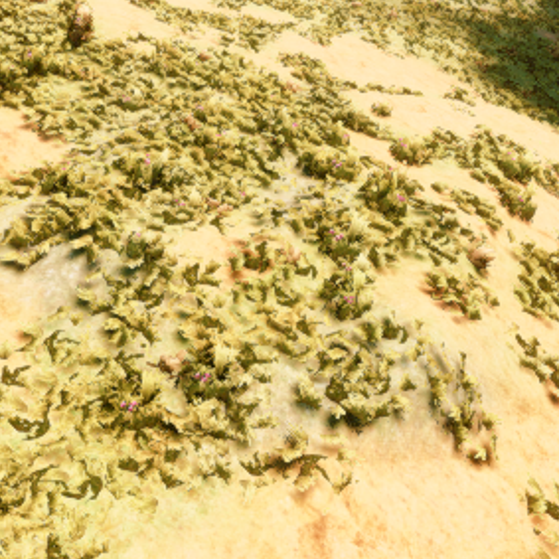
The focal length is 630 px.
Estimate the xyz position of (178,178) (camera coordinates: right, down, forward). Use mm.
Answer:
(-1513, -1546, 9259)

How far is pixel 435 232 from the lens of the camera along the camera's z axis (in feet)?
30.5

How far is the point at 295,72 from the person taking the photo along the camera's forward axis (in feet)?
46.5

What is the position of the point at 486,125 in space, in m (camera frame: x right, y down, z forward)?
(4.81, -3.66, 14.62)

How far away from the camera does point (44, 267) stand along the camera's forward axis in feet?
24.4

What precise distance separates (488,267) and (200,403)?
518cm

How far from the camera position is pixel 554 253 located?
1053 cm

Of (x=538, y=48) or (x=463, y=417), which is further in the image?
(x=538, y=48)

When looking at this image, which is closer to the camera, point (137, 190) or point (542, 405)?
point (542, 405)

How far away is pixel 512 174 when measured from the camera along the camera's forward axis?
1232cm

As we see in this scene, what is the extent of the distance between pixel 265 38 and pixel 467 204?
7.71 metres

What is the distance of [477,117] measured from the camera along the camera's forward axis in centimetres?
1489

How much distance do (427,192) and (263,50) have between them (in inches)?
258

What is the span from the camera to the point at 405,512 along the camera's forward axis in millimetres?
6276

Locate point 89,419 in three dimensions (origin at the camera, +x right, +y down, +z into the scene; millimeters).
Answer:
(-1788, 1272, 6061)

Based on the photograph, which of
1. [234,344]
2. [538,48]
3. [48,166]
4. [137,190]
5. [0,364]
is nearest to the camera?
[0,364]

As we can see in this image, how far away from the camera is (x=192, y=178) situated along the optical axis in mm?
9630

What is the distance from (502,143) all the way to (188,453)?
10357mm

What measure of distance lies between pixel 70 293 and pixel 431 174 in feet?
23.0

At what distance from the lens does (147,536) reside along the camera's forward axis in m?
5.33

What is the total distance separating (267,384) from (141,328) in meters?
1.51

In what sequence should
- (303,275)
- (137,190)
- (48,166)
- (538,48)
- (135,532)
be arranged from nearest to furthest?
1. (135,532)
2. (303,275)
3. (137,190)
4. (48,166)
5. (538,48)

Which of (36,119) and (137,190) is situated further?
(36,119)
